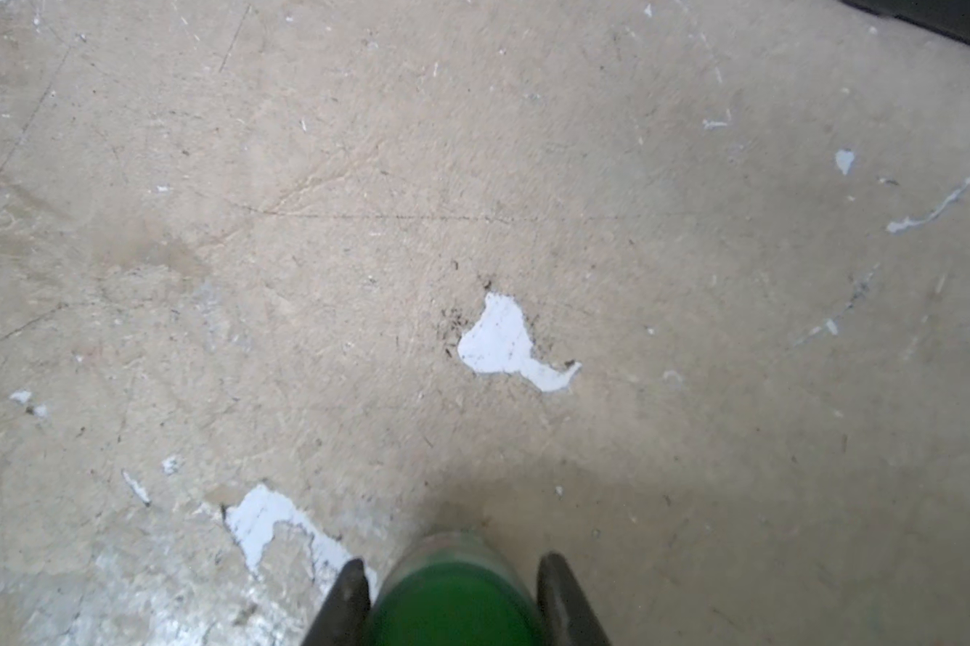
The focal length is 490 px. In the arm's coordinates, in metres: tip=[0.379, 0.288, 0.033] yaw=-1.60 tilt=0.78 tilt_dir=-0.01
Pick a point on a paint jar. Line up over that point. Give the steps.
Paint jar: at (452, 643)
Going straight down, the gripper lands at: (449, 587)
Offset right in the image ≈ 0.001 m
Offset up in the image ≈ -0.004 m
Image right, in the arm's axes = (cos(yaw), sin(yaw)) = (cos(-1.60), sin(-1.60)) = (-0.029, -1.000)
Image up, in the arm's axes = (-sin(yaw), cos(yaw)) = (1.000, -0.029)
Move = offset right × image right + offset up × image up = 0.001 × (-0.029, -1.000) + (-0.004) × (1.000, -0.029) = (-0.004, -0.001) m
Goal = tip + move = (0.379, 0.288) + (-0.004, -0.001) = (0.375, 0.287) m
Distance to move = √((-0.004)² + (-0.001)²) = 0.004 m
Lined up before moving (within 0.02 m)? 0.004 < 0.02, so yes
